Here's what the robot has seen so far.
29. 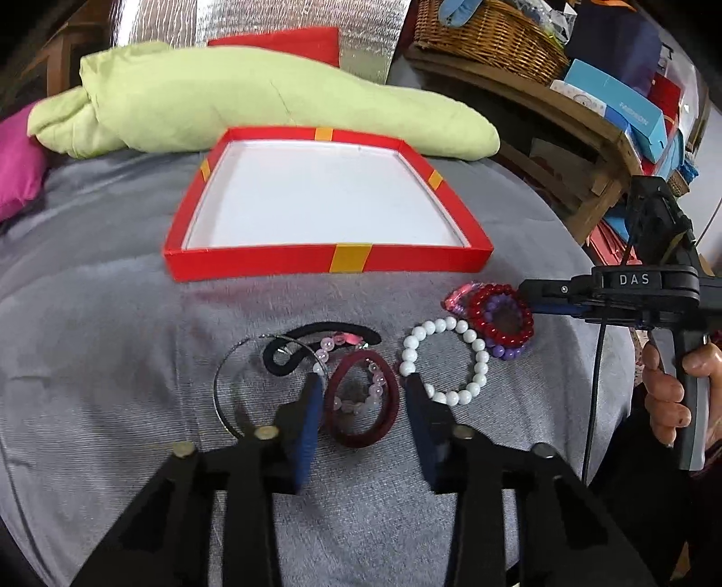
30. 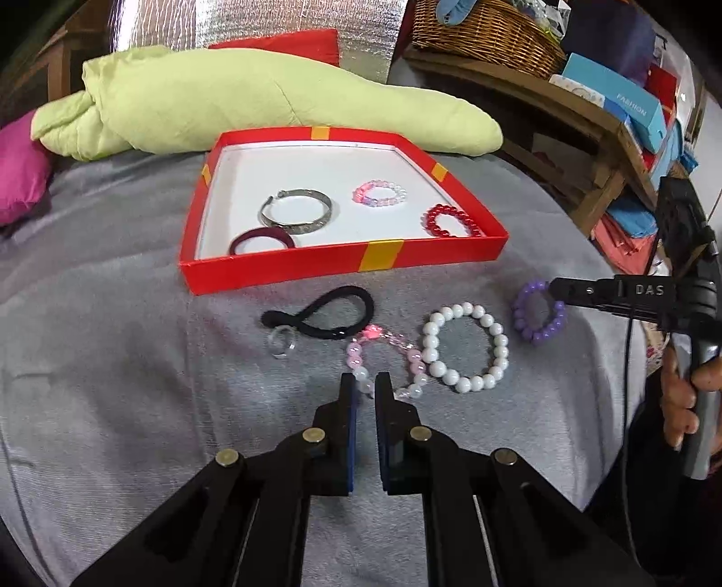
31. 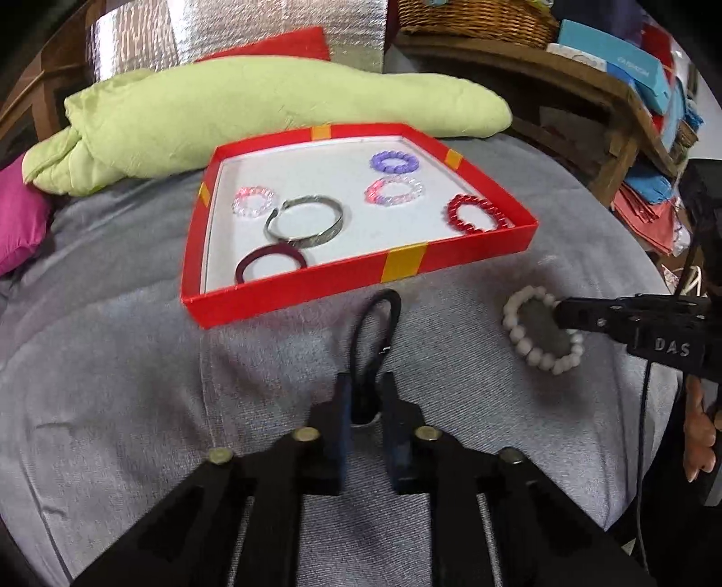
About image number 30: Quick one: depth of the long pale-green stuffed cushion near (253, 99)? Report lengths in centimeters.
26.9 cm
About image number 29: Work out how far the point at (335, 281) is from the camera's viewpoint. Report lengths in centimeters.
20.0 cm
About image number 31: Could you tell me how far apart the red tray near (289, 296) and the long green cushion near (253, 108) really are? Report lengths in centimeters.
28.5 cm
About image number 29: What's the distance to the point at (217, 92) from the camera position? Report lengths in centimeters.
23.9 cm
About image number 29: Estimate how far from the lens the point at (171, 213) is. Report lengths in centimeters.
21.9 cm
